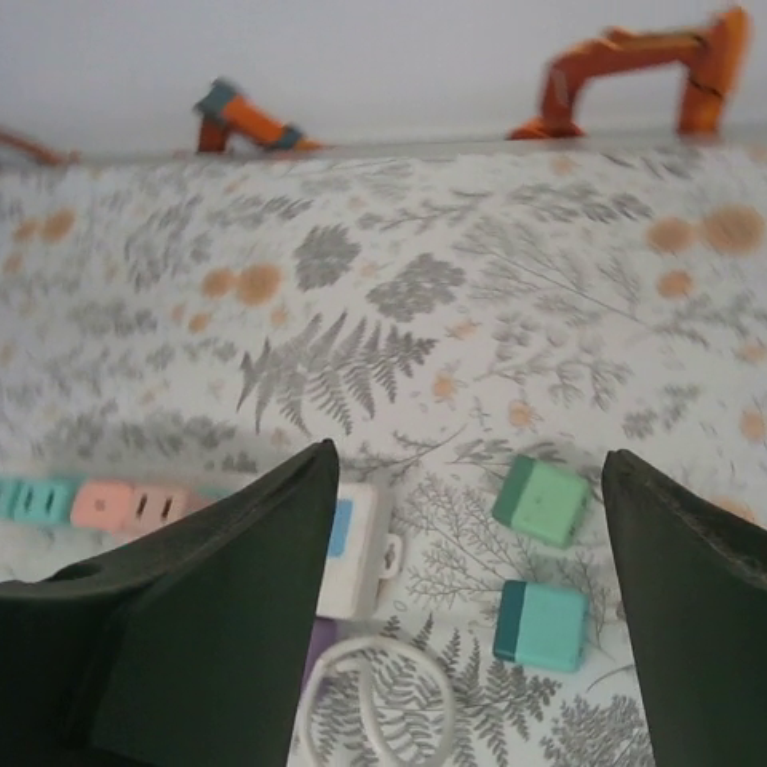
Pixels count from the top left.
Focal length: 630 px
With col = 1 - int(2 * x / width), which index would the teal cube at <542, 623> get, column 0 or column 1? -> column 0
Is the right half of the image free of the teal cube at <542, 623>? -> no
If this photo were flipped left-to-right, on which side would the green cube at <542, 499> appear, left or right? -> left
